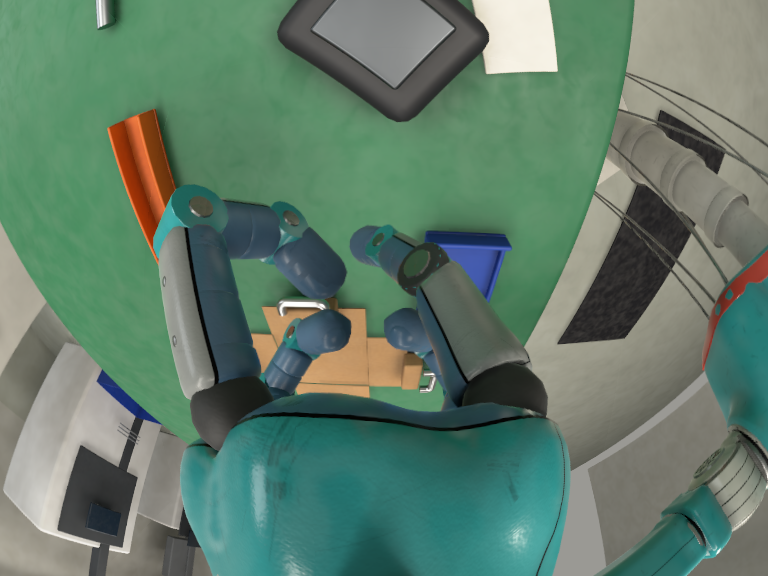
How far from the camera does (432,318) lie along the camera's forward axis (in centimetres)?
6.5

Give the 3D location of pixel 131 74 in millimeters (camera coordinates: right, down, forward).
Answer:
(-250, -211, 174)

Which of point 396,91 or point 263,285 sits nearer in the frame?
point 396,91

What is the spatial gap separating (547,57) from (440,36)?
123 millimetres

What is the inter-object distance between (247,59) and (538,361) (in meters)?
2.345

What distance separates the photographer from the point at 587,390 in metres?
2.462

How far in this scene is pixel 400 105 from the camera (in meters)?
0.176

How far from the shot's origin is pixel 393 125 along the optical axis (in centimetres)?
23.9

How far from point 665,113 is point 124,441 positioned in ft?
15.783

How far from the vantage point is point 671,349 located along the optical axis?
2.101m

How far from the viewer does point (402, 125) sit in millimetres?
239

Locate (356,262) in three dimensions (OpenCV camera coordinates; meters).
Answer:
(-0.031, -0.029, 0.342)

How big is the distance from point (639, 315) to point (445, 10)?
2426mm

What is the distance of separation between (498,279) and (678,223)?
1789 millimetres

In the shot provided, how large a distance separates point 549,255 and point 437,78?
255 mm

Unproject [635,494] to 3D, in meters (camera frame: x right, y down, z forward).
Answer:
(5.803, 4.764, 4.153)

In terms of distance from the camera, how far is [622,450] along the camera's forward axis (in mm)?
5075

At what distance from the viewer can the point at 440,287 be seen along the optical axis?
68 mm

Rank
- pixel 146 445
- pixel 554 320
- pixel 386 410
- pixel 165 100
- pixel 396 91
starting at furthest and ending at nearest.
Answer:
1. pixel 146 445
2. pixel 554 320
3. pixel 165 100
4. pixel 396 91
5. pixel 386 410

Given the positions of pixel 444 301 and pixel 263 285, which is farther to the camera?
pixel 263 285

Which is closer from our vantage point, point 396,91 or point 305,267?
point 305,267

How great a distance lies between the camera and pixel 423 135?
245mm

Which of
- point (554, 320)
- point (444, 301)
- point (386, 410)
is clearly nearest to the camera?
point (386, 410)
